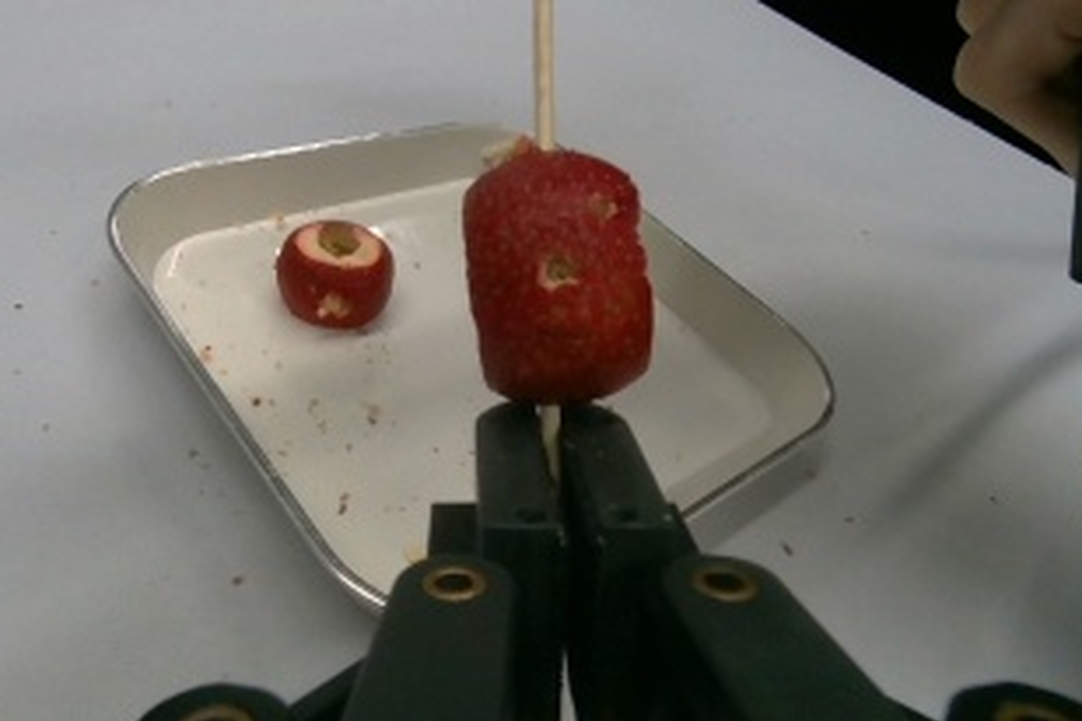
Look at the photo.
Q1. To move the view from the red cored fruit @ column 334, row 264 over to the red hawthorn-like fruit @ column 551, row 215, should the frame pan left or right?
A1. Right.

Q2. With only the camera's flash lighting them and equally reflective surfaces, which should I tell someone will look brighter, the red hawthorn-like fruit @ column 551, row 215 or the red cored fruit @ column 334, row 264?
A2. The red hawthorn-like fruit.

Q3. Which side of centre, left or right, is the only one the red cored fruit @ column 334, row 264 is present in?
A3. Left.

